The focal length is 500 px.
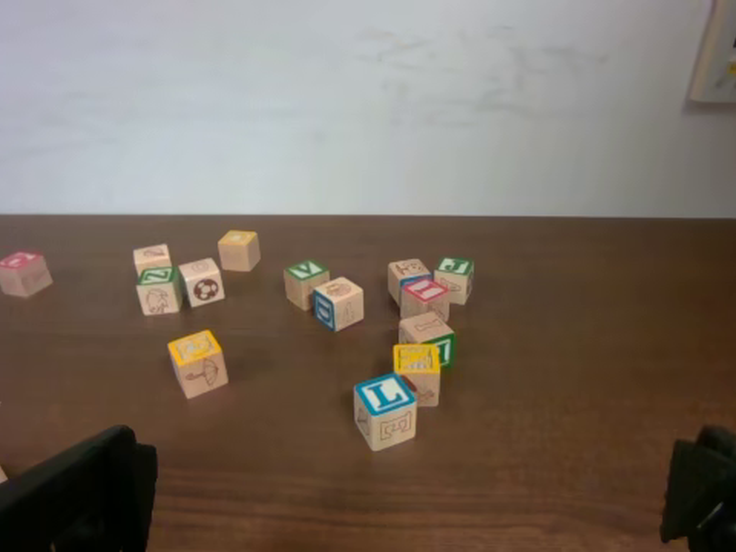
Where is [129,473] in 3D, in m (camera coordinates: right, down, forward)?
(-0.041, 0.034, 0.087)

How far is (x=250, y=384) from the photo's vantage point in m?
0.358

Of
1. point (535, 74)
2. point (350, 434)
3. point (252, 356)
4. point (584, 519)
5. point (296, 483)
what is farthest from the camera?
point (535, 74)

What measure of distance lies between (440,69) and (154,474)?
0.527 m

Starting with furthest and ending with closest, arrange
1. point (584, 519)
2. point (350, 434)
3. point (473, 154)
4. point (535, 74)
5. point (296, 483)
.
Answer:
point (473, 154)
point (535, 74)
point (350, 434)
point (296, 483)
point (584, 519)

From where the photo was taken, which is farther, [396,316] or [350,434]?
[396,316]

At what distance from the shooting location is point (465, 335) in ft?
1.321

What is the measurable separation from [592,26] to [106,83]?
1.745 feet

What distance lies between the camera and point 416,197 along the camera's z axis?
61.1 centimetres

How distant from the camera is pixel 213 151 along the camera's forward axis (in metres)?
0.594

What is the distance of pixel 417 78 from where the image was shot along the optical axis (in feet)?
1.783

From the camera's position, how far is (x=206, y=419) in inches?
12.97

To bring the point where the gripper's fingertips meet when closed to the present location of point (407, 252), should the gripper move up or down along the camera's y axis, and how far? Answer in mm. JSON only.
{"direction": "up", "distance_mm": 60}

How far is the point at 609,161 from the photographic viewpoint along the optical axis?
0.577m

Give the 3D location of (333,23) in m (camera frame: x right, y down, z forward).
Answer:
(-0.036, -0.265, 0.522)

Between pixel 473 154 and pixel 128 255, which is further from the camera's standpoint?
pixel 473 154

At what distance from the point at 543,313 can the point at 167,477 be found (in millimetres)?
312

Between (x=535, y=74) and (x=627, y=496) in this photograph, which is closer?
(x=627, y=496)

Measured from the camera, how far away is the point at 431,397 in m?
0.332

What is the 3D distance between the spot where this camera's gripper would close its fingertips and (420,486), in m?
0.204

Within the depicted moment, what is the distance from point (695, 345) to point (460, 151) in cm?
32.0

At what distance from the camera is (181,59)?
1.790ft

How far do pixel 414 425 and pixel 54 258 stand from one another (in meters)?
0.444

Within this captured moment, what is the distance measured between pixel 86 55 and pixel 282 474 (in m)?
0.509

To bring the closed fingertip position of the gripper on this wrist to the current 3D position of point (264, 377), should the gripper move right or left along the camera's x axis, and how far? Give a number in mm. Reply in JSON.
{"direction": "left", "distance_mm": 78}

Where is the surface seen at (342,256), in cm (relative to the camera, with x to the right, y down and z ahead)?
(-2.6, -2.0, 52.4)

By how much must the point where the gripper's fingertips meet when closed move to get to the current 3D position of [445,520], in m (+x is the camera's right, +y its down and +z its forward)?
(0.038, 0.095, 0.166)
